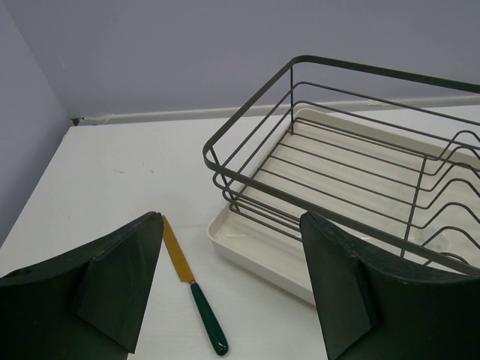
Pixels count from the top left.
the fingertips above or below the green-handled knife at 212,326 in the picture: above
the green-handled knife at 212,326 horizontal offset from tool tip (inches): left 1
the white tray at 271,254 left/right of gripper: right
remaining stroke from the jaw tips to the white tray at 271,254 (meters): 0.07
